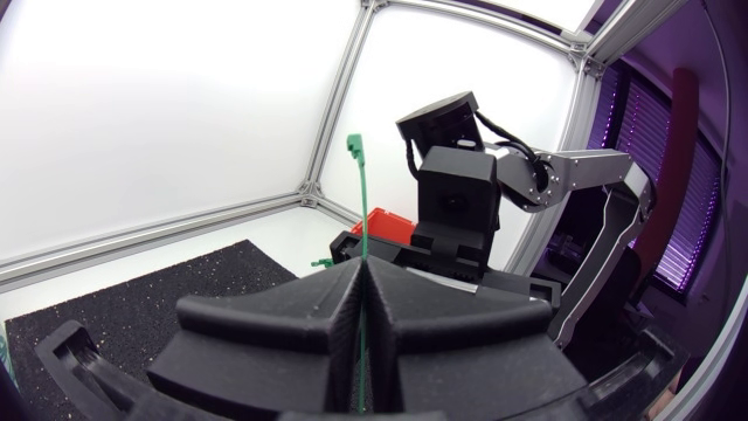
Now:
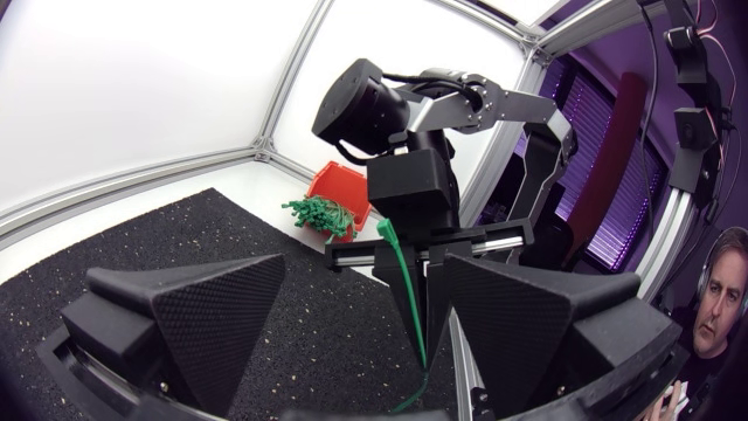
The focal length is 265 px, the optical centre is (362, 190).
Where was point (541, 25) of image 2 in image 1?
[586, 29]
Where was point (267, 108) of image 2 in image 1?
[310, 151]
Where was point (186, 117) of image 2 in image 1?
[219, 168]
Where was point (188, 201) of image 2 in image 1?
[219, 254]
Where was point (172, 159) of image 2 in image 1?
[208, 209]
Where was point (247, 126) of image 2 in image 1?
[290, 171]
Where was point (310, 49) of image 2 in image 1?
[349, 87]
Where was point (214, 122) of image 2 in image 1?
[251, 170]
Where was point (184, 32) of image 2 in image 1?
[202, 84]
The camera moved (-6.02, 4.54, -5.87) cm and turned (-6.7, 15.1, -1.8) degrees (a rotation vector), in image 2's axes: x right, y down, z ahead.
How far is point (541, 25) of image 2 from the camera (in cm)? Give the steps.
Match in image 1: (586, 29)
Lens distortion: too large to triangulate
Estimated depth ≈ 56.4 cm
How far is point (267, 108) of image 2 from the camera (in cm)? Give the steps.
Match in image 1: (310, 151)
Lens distortion: too large to triangulate
Estimated depth ≈ 84.0 cm
